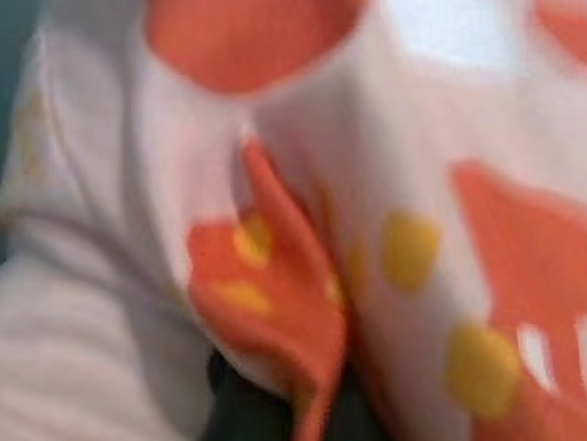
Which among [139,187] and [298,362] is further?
[139,187]

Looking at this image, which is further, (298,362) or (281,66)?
(281,66)

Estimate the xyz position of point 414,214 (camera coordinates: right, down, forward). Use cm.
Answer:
(1.5, -0.1, 8.0)

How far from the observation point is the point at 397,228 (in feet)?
0.262

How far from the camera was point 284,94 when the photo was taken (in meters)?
0.099

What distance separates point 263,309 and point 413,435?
2.3 cm

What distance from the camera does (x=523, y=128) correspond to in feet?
0.378

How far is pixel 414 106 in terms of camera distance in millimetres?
92

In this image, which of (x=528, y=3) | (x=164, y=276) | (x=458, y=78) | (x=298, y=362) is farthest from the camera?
(x=528, y=3)

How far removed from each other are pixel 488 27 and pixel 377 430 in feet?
0.307

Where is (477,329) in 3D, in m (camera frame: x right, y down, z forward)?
(0.020, 0.012, 0.071)

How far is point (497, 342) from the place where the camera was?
7.0 centimetres

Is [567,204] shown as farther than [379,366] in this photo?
Yes

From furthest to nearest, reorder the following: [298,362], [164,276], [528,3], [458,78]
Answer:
1. [528,3]
2. [458,78]
3. [164,276]
4. [298,362]

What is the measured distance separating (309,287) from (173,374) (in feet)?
0.103

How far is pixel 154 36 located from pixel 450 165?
0.055 metres

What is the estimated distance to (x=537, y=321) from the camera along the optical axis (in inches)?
3.08

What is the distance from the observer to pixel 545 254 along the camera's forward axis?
9.1cm

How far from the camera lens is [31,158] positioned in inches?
4.66

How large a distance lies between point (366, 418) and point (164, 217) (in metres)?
0.043

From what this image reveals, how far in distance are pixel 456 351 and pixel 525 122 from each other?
0.061 metres

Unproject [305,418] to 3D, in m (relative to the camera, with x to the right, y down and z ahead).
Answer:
(0.001, 0.022, 0.069)

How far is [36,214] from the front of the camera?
0.379ft
